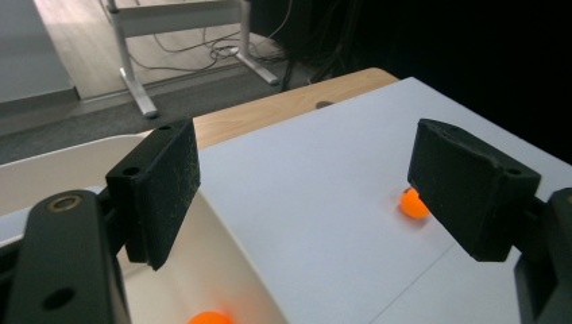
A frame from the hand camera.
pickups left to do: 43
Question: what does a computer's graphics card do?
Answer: it handles the work of drawing images and video for the screen.

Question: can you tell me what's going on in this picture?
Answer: a black two-fingered gripper is held over a table covered in white sheets, with an orange ball on the table, another orange object inside a pale bin, and a metal-legged desk frame and cables in the background.

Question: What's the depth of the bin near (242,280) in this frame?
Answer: 17.3 cm

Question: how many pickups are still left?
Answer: there are 43 pickups left to do.

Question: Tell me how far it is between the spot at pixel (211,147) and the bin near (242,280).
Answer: 28.2 cm

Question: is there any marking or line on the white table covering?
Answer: a thin straight seam

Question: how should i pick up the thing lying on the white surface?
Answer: close in gently from both sides, since it's round and could roll away.

